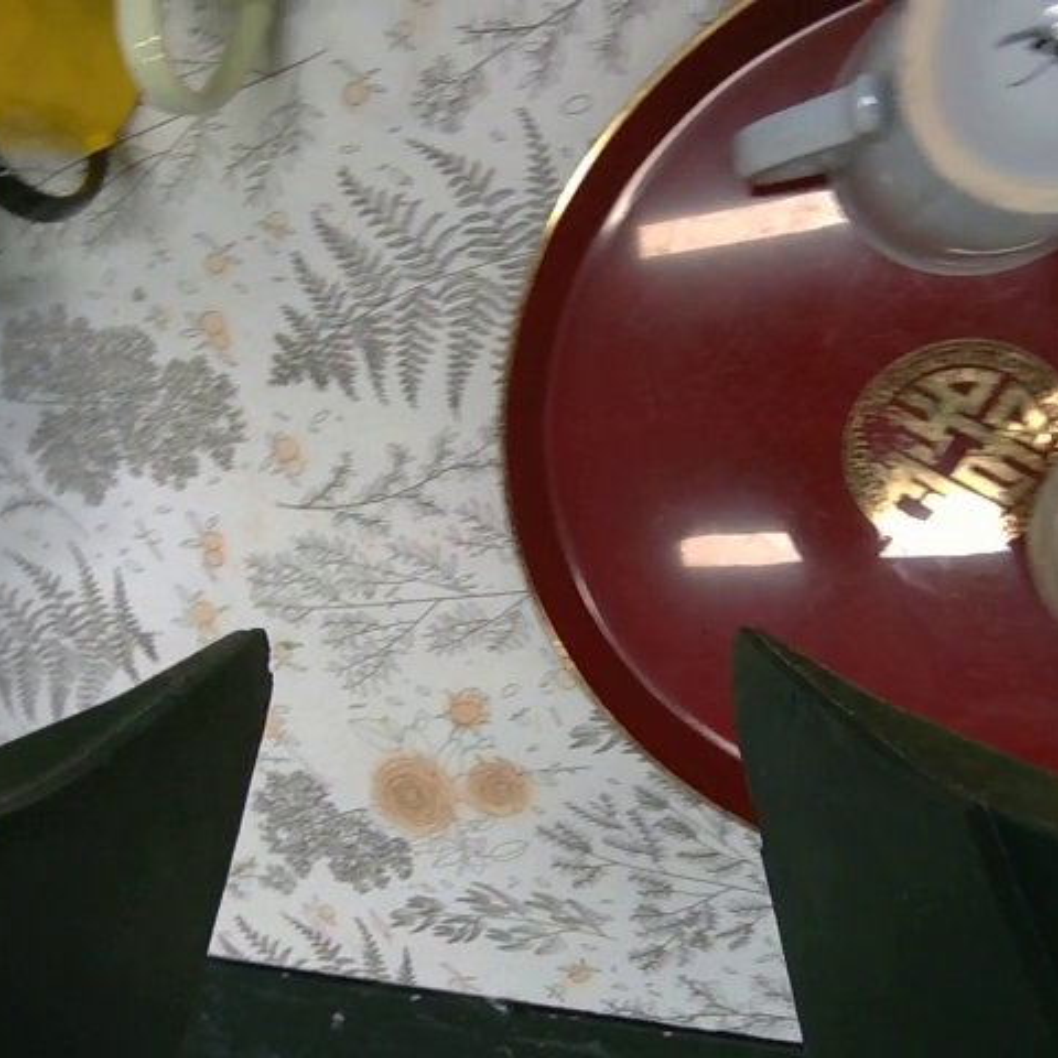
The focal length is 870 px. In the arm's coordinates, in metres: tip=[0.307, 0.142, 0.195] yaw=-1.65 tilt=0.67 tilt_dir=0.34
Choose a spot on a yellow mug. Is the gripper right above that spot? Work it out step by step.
Yellow mug: at (42, 76)
Spot straight below the gripper: (657, 466)
Gap right in the picture ≈ -0.205 m
Gap up in the picture ≈ 0.132 m
Picture right, in the arm's axes = (cos(yaw), sin(yaw)) = (cos(-1.65), sin(-1.65)) = (-0.079, -0.997)
Picture up, in the arm's axes = (-sin(yaw), cos(yaw)) = (0.997, -0.079)
Move = gap right × picture right + gap up × picture up = -0.205 × (-0.079, -0.997) + 0.132 × (0.997, -0.079) = (0.148, 0.194) m
Goal = tip + move = (0.307, 0.142) + (0.148, 0.194) = (0.455, 0.336) m
Length of the move = √(0.148² + 0.194²) = 0.244 m
Lined up (within 0.02 m)? 0.244 ≥ 0.02, so no
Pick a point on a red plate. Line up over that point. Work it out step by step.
Red plate: at (792, 435)
Spot straight below the gripper: (657, 466)
Gap right in the picture ≈ 0.046 m
Gap up in the picture ≈ 0.013 m
Picture right, in the arm's axes = (cos(yaw), sin(yaw)) = (cos(-1.65), sin(-1.65)) = (-0.079, -0.997)
Picture up, in the arm's axes = (-sin(yaw), cos(yaw)) = (0.997, -0.079)
Move = gap right × picture right + gap up × picture up = 0.046 × (-0.079, -0.997) + 0.013 × (0.997, -0.079) = (0.009, -0.047) m
Goal = tip + move = (0.307, 0.142) + (0.009, -0.047) = (0.316, 0.095) m
Length of the move = √(0.009² + (-0.047)²) = 0.048 m
Already lined up (within 0.02 m)? 0.048 ≥ 0.02, so no
